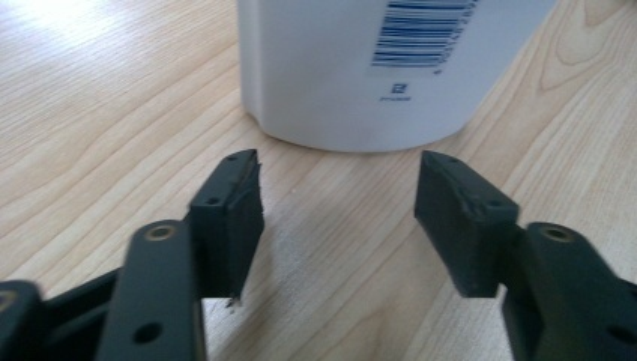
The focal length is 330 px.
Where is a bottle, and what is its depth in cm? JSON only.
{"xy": [370, 72], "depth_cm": 9.9}
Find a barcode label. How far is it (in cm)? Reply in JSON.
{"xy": [422, 23], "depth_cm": 8.4}
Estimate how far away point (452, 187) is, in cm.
8.4
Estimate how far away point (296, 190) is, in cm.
13.1
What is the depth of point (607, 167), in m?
0.15
